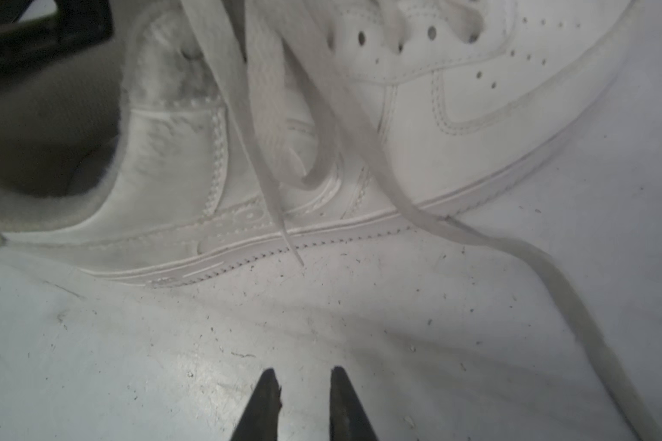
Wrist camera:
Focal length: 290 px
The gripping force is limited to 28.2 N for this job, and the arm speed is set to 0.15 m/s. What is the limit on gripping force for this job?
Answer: 28.2 N.
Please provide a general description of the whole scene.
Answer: A white sneaker with loose laces rests on a pale surface scattered with small dark specks. One lace trails away towards the lower right, and two dark gripper fingertips are visible at the bottom edge. A dark object is partly visible in the upper left corner.
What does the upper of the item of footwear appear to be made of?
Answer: It appears to be made of leather or a similar synthetic material.
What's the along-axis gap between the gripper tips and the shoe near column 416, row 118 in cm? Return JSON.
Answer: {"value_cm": 4.3}
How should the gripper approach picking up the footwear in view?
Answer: It should grasp a firm edge such as the side of the collar, taking care not to snag the loose laces.
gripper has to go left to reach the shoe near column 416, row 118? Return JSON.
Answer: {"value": false}
